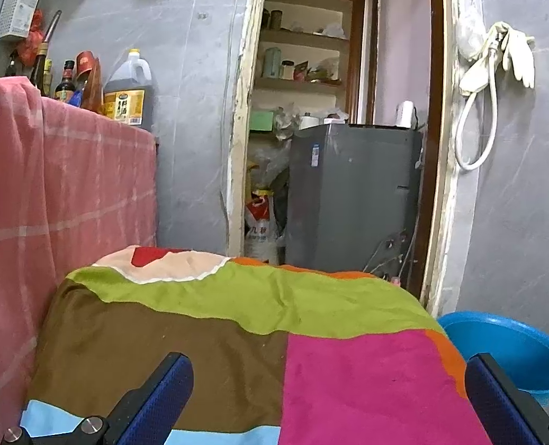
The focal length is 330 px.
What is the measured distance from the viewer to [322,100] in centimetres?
219.3

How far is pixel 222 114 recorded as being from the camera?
0.860 m

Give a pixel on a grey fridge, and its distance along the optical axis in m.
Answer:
[351,192], 1.332 m

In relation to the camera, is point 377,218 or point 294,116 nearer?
point 377,218

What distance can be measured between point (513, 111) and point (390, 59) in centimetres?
111.5

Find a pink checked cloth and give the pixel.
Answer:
[7,223]

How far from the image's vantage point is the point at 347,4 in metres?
1.999

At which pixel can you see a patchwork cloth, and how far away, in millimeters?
[302, 382], 245 millimeters

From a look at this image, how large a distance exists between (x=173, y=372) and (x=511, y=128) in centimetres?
112.7

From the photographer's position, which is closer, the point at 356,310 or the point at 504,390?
the point at 504,390

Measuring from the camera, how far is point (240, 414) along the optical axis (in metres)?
0.202

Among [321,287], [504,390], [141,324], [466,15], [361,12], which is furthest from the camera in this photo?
[361,12]

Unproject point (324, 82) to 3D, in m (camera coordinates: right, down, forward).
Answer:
(0.315, -0.990, 2.116)

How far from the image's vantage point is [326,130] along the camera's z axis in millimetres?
1269

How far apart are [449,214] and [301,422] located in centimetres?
102.7

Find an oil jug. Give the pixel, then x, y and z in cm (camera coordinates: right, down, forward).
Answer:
(128, 89), at (-38.3, -34.9, 73.0)

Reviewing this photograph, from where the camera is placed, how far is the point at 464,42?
2.750 feet

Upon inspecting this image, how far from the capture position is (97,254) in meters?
0.421

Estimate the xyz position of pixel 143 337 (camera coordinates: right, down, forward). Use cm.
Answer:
(-12.4, 10.1, 26.9)

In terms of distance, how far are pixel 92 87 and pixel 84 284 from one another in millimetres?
566

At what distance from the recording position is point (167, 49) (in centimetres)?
79.3
